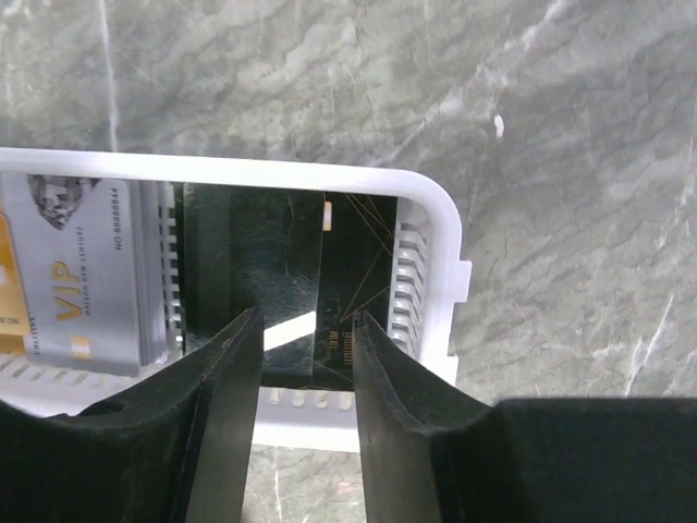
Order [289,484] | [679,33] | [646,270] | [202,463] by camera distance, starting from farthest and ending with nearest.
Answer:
[289,484], [646,270], [679,33], [202,463]

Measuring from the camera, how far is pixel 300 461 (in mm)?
234

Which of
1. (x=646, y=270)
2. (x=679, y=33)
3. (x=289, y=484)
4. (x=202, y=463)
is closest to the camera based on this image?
(x=202, y=463)

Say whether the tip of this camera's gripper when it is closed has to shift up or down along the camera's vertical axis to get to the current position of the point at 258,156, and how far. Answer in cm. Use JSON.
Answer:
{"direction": "up", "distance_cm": 6.1}

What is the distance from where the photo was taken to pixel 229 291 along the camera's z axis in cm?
20.3

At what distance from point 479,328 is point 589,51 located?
11.4 centimetres

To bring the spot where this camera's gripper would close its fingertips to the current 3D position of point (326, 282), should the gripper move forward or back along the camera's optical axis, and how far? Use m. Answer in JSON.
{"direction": "forward", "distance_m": 0.051}

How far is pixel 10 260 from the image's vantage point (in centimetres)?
18.8

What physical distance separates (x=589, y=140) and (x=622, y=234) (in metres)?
0.041

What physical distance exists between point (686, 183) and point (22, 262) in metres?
0.266

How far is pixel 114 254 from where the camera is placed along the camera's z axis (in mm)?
185

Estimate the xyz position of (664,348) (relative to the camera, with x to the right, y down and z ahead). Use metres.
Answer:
(0.133, 0.036, 0.205)

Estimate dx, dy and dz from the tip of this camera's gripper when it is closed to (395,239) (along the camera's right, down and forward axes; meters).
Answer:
(0.033, -0.027, 0.044)

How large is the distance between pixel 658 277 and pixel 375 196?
0.120 m

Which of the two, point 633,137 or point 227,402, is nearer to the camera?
point 227,402

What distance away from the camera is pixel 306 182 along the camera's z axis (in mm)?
152

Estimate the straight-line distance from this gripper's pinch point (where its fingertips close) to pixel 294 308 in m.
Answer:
0.057

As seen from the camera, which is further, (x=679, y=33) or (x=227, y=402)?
(x=679, y=33)

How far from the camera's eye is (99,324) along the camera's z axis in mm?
195

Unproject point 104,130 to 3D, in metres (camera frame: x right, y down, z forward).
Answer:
(-0.103, -0.055, 0.192)

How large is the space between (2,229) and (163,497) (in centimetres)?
17.7

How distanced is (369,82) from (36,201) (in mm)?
140

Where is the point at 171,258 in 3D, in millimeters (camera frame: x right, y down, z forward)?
(-77, -1, 202)

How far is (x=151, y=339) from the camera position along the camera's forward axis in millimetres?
204

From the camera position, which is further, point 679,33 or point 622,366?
point 622,366

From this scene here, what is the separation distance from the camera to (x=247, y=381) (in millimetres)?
120

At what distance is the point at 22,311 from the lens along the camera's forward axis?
0.195 meters
